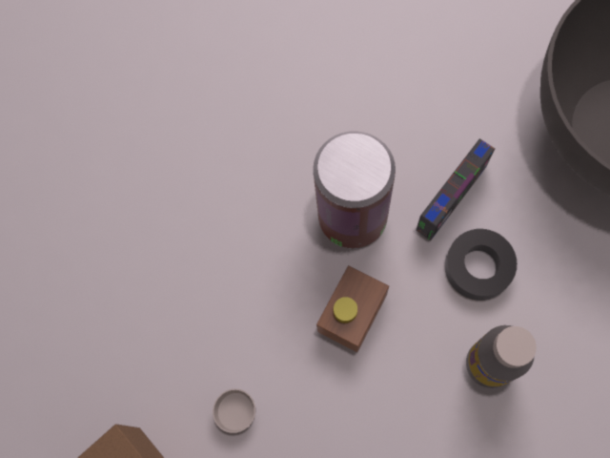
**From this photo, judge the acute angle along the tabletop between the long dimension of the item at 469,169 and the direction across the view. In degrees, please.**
52 deg.

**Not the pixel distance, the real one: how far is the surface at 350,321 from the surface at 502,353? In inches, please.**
5 inches.

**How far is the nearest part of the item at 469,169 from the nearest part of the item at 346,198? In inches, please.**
1 inch.

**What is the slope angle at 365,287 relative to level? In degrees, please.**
0 deg.

